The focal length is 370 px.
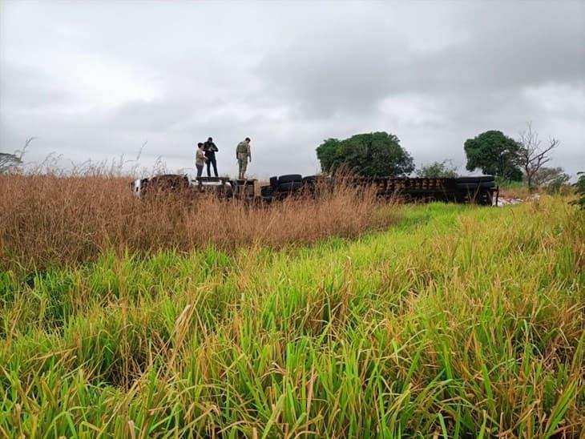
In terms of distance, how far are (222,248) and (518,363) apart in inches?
133

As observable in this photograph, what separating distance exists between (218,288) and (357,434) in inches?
64.3

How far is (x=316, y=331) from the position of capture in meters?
1.89

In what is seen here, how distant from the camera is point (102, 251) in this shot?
3.70 m

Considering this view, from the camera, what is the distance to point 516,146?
1331 inches

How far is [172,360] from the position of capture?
1.20m

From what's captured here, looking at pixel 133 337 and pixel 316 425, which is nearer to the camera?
pixel 316 425

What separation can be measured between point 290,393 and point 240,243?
11.6 feet

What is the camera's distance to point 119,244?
4.05 metres

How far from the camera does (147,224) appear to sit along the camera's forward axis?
4.48m

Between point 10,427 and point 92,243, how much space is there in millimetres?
3047

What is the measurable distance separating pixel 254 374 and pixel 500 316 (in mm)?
1061

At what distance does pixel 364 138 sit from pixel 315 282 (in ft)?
118

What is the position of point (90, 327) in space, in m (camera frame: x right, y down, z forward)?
(-1.04, 0.55, 1.89)

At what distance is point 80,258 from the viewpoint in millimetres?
3746

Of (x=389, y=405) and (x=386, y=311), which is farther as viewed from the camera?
(x=386, y=311)

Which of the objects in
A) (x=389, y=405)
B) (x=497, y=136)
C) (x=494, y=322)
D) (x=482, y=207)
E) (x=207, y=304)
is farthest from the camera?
(x=497, y=136)

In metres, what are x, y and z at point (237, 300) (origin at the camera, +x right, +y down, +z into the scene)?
(-0.34, 0.51, 2.29)

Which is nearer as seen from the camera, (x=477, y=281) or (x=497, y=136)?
(x=477, y=281)

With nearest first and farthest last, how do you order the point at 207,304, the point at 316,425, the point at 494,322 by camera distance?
the point at 316,425 → the point at 494,322 → the point at 207,304

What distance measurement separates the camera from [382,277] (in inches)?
96.4

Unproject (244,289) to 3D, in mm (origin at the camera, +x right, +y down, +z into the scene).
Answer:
(-322, 466, 2447)

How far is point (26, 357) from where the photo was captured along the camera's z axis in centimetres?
171
